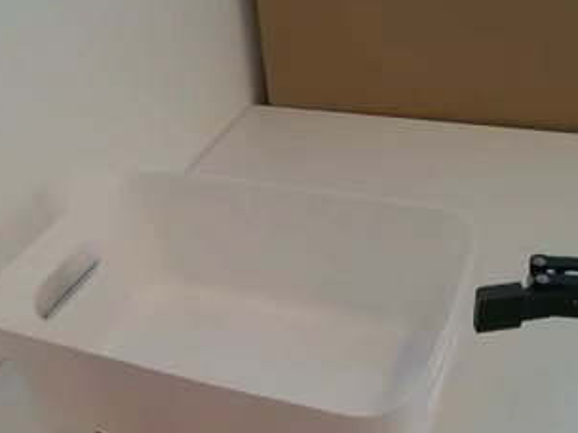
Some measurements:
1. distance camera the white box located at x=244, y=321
61.3 cm
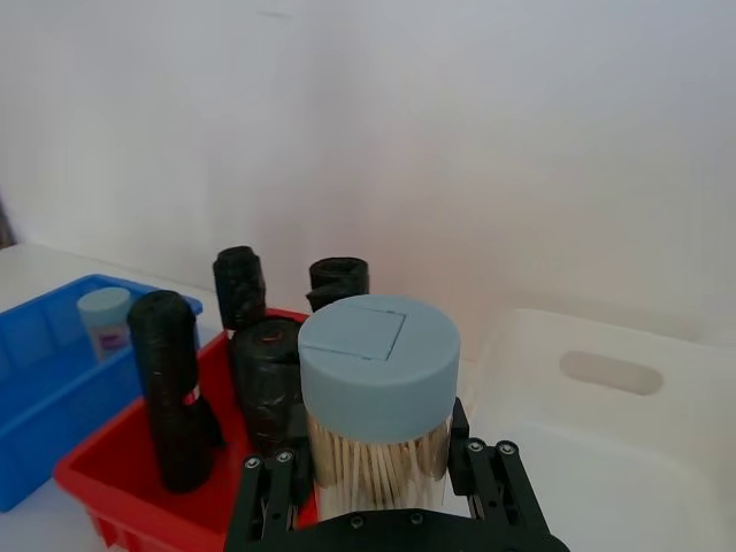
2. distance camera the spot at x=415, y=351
12.6 cm
